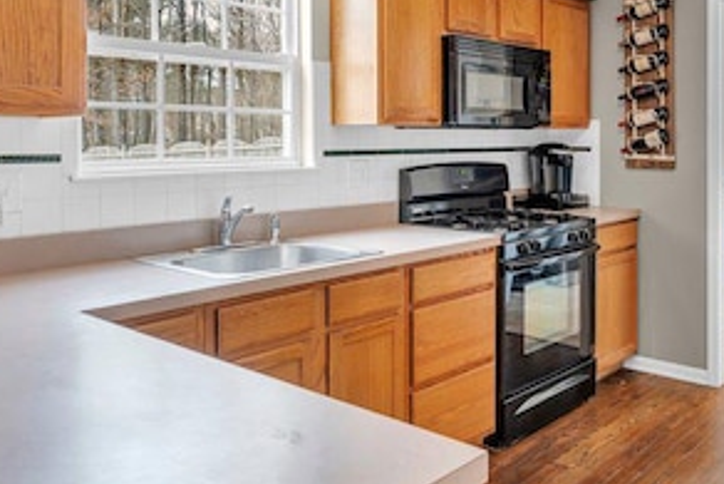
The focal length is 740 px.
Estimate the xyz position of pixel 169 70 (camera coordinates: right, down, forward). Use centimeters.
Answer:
(-69, -65, 290)

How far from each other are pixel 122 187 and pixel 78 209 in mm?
156

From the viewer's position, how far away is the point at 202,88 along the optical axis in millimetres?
2990

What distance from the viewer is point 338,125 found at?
325cm

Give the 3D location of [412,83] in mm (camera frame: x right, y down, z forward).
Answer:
(225, -687, 3162)

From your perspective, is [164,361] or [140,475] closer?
[140,475]

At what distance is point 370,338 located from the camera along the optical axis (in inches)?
107

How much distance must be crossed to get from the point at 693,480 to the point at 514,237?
46.2 inches

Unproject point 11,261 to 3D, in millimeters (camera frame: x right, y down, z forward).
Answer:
(-997, 36, 2478)

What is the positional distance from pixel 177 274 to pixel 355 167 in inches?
45.6

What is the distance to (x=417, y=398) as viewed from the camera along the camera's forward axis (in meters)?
2.89

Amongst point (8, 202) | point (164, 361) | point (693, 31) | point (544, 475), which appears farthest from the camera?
point (693, 31)

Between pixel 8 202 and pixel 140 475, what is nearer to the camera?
pixel 140 475

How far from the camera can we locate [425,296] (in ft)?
9.41

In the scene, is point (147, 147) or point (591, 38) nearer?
point (147, 147)

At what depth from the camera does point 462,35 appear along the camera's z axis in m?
3.31

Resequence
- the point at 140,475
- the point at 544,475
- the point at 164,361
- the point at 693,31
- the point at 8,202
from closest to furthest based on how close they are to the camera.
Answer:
the point at 140,475 → the point at 164,361 → the point at 8,202 → the point at 544,475 → the point at 693,31

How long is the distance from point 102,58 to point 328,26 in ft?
3.00

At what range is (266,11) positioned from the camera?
3.11 metres

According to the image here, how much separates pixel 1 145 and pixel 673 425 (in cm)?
284

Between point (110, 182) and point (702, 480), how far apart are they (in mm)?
2394

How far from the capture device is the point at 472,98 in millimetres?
3366

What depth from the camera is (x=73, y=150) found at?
2.58 meters
